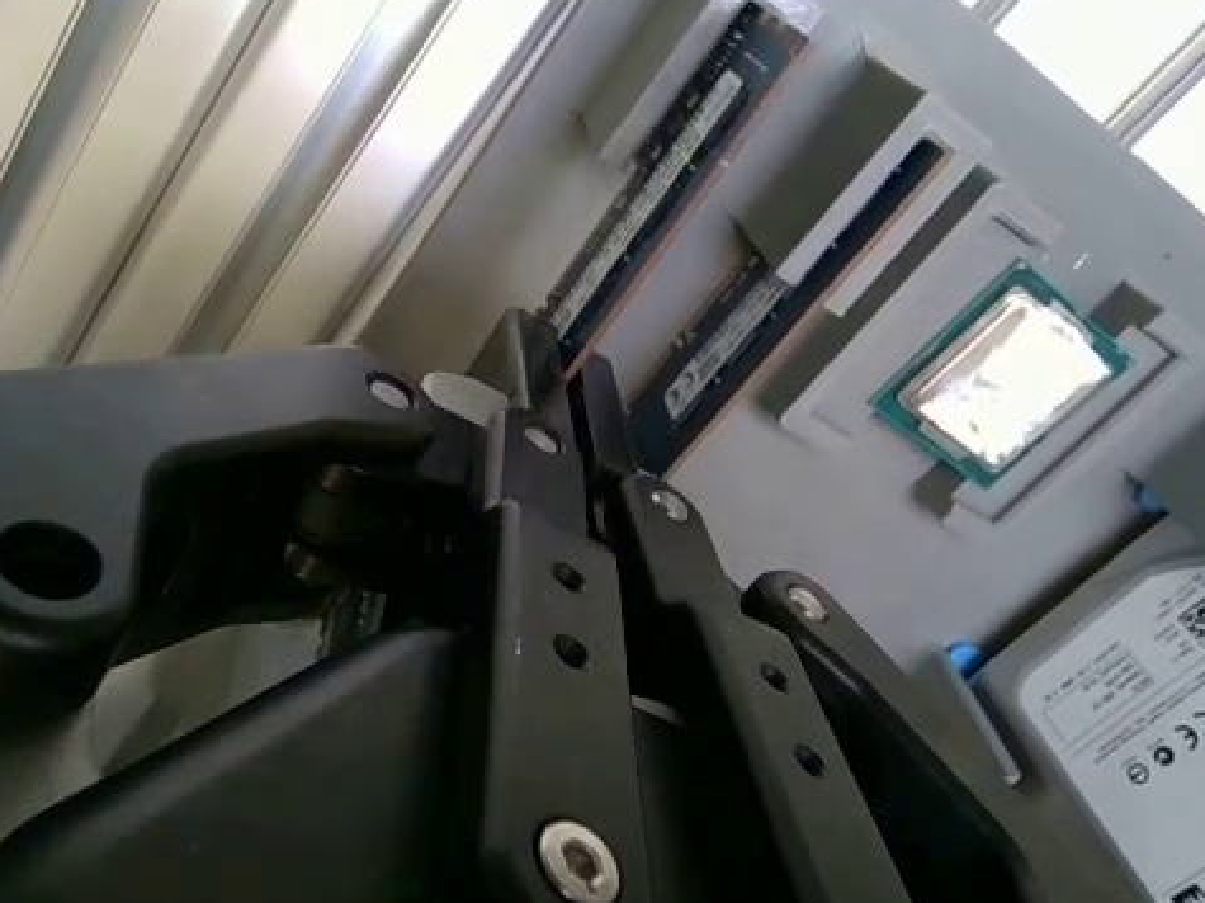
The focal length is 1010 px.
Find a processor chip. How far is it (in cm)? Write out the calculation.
Pixel: (1021, 358)
Edge pixels: (928, 450), (1074, 312)
Size in pixels = √((1074 - 928)² + (450 - 312)²) = 201 px
Real size ≈ 3.6 cm
Distance = focal length · real size / size in pixels = 1010 · 3.6 / 201 = 18.1 cm
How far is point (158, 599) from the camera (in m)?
0.09
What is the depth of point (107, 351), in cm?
19.2
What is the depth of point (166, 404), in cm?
8.7
